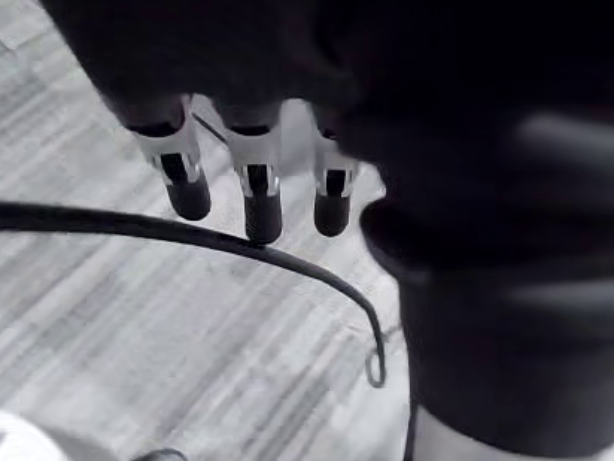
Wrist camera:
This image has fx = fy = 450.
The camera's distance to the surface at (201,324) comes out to 59.9 cm.
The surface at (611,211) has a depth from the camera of 6.6 cm.
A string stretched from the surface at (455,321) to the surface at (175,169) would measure 11.6 cm.
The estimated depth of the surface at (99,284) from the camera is 60.1 cm.
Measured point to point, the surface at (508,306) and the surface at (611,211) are 2.0 cm apart.
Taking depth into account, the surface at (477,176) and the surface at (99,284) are 61.9 cm apart.
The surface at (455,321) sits 8.1 cm from the camera.
